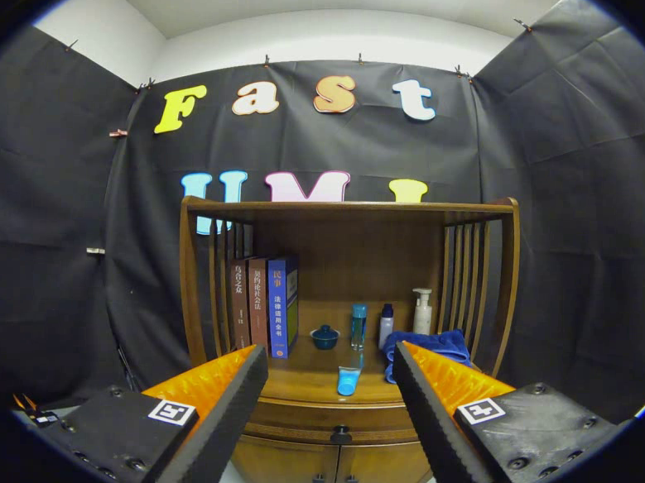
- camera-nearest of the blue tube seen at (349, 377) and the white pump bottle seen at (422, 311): the blue tube
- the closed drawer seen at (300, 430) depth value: 378 millimeters
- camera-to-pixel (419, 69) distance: 1223 millimeters
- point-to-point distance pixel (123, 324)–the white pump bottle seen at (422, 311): 1381 millimeters
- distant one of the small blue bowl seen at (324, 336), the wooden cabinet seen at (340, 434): the small blue bowl
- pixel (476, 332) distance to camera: 451 millimeters
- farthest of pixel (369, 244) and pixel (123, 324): pixel (123, 324)
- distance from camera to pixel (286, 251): 754 millimeters
